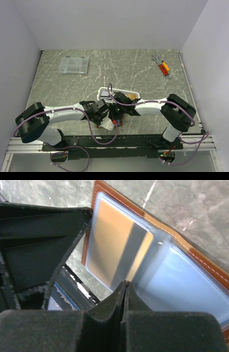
Question: Is the holder at pixel (210, 271) right of the gripper or left of it?
Answer: right

